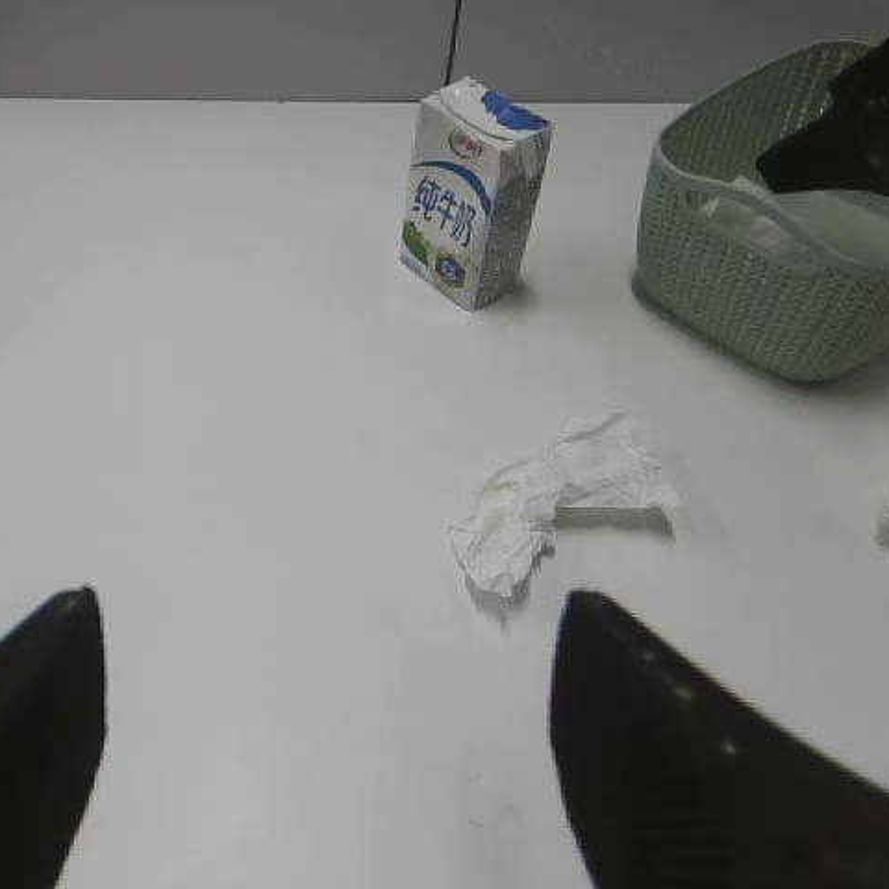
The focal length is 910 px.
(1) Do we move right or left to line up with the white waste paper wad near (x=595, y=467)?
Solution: right
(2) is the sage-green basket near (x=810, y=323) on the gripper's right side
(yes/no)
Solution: Yes
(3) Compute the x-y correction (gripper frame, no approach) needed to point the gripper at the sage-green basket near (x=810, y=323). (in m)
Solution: right 0.241; down 0.042
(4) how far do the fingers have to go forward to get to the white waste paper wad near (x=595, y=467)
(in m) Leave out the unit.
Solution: 0.292
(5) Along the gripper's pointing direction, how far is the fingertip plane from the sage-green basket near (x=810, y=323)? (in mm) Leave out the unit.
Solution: 339
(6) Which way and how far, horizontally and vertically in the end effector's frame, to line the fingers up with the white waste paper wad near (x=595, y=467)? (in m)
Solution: right 0.129; down 0.099
